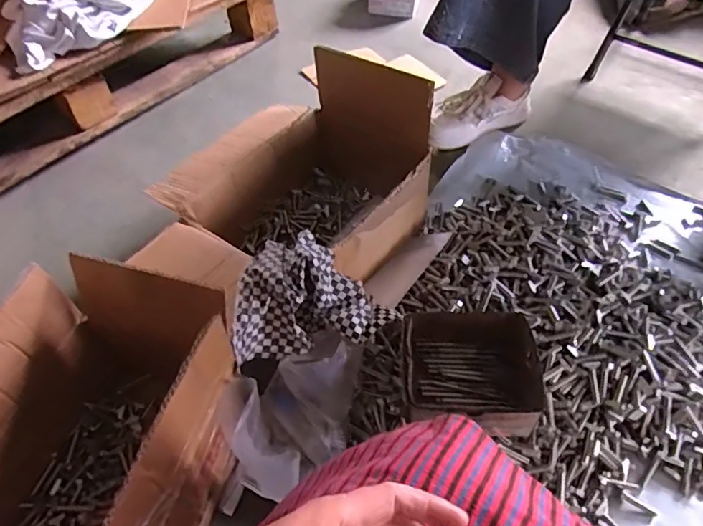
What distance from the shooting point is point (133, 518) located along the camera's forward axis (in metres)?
0.46

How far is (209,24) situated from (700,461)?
4.604ft

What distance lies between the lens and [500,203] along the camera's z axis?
98.8 centimetres

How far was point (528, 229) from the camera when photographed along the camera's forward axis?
0.84 meters

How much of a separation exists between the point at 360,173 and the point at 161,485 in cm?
69.8

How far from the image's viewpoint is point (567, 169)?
1069 mm

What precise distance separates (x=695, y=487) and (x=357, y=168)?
73.5 cm

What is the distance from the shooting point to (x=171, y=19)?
1.14 metres

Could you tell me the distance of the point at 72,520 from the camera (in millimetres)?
626

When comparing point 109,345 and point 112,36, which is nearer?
point 109,345

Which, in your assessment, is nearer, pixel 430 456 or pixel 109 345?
pixel 430 456

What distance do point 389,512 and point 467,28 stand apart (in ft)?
2.92

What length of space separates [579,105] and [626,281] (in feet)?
1.76

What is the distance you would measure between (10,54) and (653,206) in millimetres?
1340

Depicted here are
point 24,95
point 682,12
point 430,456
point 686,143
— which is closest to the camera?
point 430,456

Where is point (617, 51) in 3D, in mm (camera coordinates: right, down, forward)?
(679, -540, 1343)

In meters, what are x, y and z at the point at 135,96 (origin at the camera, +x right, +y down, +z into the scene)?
(-0.516, -0.399, 1.209)

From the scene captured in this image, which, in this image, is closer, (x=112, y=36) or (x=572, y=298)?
(x=572, y=298)

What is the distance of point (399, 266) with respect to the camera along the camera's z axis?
88.0cm

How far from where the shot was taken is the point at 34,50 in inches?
39.62

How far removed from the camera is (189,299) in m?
0.59

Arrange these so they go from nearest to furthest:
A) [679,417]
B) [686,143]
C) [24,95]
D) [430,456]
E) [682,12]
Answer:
[430,456] → [679,417] → [24,95] → [686,143] → [682,12]

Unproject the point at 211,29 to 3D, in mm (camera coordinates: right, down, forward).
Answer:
(-382, -634, 1383)
